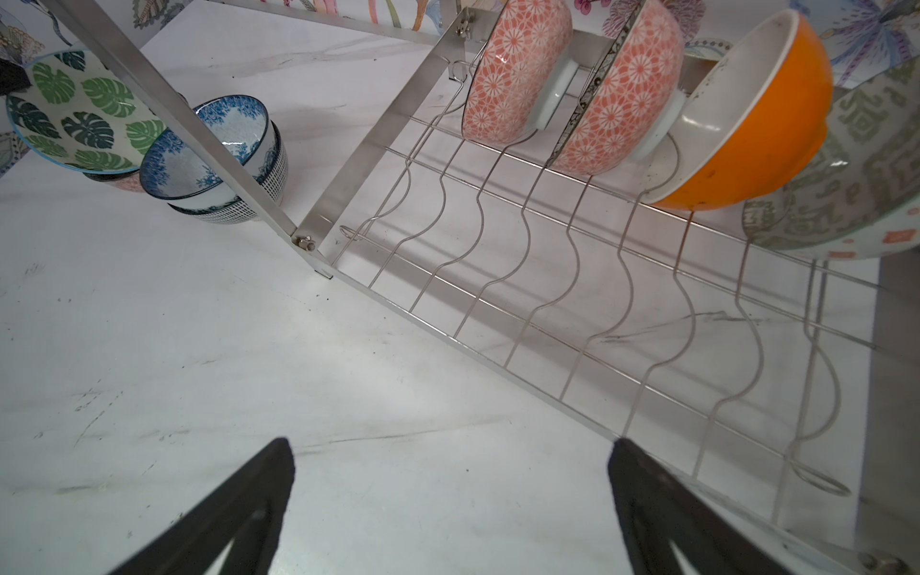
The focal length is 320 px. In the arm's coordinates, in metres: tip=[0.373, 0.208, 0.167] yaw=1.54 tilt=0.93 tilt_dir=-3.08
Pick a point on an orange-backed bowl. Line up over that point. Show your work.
Orange-backed bowl: pixel (749, 130)
Spot straight below the gripper: (475, 452)
Offset right in the image ≈ 0.153 m
Offset up in the image ≈ 0.143 m
Image right, in the arm's axes = (cos(yaw), sin(yaw)) = (cos(1.54), sin(1.54)) = (0.031, 1.000)
Image up, in the arm's axes = (-sin(yaw), cos(yaw)) = (-1.000, 0.031)
Move = offset right · image right + offset up · image up = 0.153 · (0.031, 1.000) + 0.143 · (-1.000, 0.031) = (-0.138, 0.157) m
Target = tip + move = (0.373, 0.208) + (-0.138, 0.157) = (0.235, 0.365) m
Length of the move = √((-0.138)² + 0.157²) = 0.209 m
Lined up already (within 0.02 m)? 0.209 ≥ 0.02, so no
